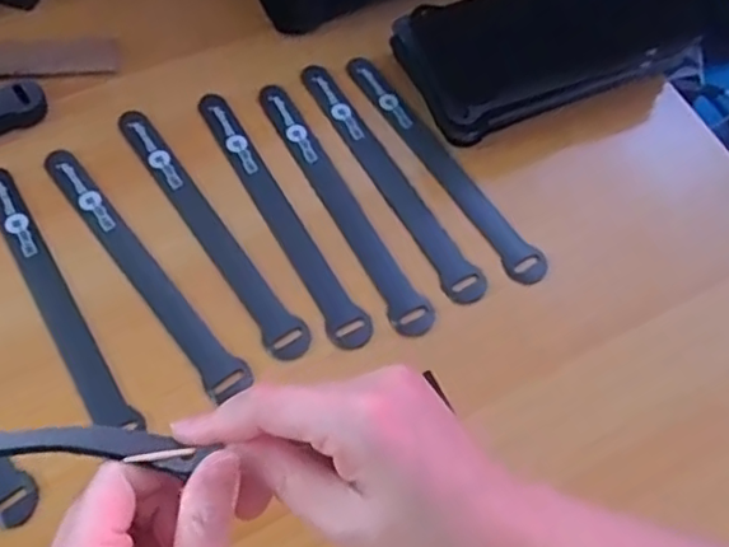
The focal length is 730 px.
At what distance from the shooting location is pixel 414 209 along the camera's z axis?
0.476 m

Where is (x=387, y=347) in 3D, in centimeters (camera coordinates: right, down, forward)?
(1.3, 4.4, 43.0)

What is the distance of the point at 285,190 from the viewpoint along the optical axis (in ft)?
1.563

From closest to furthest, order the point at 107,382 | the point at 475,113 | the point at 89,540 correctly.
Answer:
the point at 89,540
the point at 107,382
the point at 475,113

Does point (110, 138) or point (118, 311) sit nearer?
point (118, 311)

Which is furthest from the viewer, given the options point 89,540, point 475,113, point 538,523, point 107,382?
point 475,113

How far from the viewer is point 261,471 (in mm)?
269

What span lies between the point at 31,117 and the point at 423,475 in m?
0.375

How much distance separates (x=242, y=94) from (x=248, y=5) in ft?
0.313

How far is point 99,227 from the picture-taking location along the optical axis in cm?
45.3

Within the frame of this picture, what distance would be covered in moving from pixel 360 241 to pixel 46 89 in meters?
0.239

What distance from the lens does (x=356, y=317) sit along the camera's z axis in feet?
1.434

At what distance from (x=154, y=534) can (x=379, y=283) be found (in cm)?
21.5

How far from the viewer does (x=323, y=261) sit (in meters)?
0.452

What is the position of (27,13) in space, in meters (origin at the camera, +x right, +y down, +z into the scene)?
(-0.249, -0.192, 0.542)

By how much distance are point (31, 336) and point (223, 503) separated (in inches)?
8.47

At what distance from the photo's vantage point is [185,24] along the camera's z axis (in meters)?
0.545

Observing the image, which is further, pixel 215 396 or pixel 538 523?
pixel 215 396

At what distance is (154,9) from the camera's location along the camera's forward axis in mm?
556

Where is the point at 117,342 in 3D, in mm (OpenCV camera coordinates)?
(-141, 39, 418)

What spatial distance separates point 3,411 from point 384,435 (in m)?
0.245

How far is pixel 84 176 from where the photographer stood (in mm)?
470
